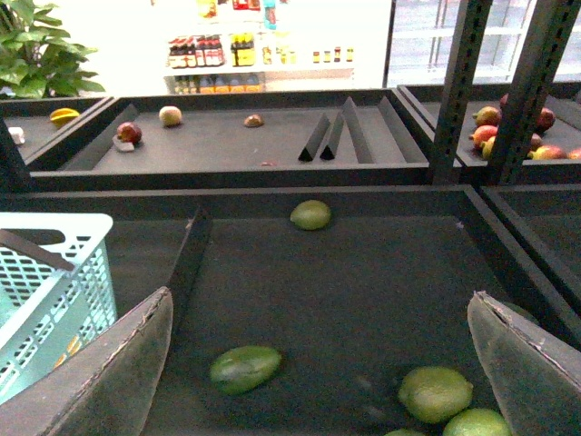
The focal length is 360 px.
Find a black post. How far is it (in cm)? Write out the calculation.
Pixel: (554, 15)
Edges: (511, 84), (545, 96)
Size in the image = sqrt((545 - 511)^2 + (96 - 84)^2) = 36 px
Physical size ≈ 7.0 cm
Depth = focal length * physical size / size in the image = 360 * 7.0 / 36 = 70.0 cm
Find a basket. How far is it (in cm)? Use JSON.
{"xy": [34, 322], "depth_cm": 37.5}
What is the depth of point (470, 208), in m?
0.81
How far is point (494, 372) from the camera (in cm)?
8.9
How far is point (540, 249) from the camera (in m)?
0.68
